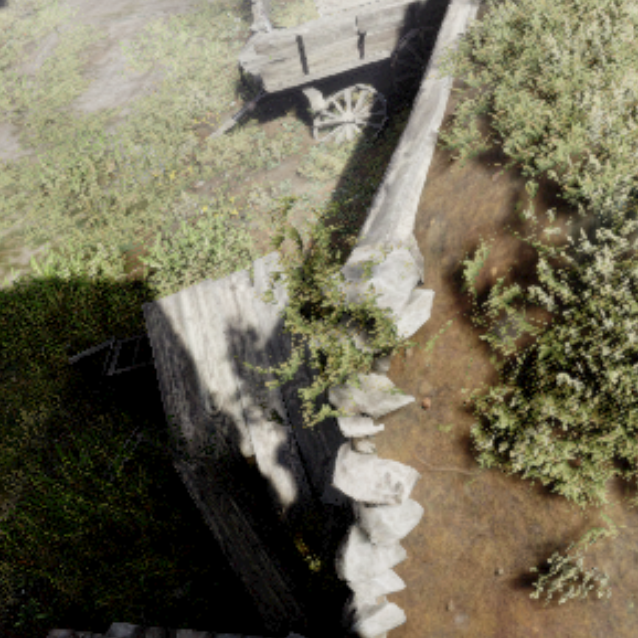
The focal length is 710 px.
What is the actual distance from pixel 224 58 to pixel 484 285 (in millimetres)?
12137

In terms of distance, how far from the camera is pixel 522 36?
4407 mm

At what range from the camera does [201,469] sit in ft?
19.6

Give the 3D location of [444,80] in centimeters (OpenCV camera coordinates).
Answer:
(83, -150, 461)

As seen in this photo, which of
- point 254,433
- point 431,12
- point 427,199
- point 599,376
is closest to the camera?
point 599,376

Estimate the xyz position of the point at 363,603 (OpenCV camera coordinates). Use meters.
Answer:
(0.27, 1.72, 4.14)

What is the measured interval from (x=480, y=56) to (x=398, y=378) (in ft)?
7.52

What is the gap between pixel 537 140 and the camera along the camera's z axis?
10.8 ft

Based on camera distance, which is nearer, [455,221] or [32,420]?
[455,221]

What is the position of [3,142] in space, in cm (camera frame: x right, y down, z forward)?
(-490, -276, 1322)

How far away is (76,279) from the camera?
9243 millimetres

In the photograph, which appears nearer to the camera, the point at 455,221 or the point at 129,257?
the point at 455,221

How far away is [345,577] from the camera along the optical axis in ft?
12.4

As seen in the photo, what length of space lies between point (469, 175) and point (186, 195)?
7.60 meters

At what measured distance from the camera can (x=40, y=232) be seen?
10427 millimetres

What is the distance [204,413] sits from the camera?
662 centimetres

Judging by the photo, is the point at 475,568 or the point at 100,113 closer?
the point at 475,568

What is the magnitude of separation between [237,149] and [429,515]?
8.36 m

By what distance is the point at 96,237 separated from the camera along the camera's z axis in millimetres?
10051

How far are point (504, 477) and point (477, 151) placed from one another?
1661 mm

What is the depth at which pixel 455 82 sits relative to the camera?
4.57m

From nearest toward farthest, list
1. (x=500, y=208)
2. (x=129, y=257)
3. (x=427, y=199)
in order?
1. (x=500, y=208)
2. (x=427, y=199)
3. (x=129, y=257)

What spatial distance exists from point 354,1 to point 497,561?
10718 mm
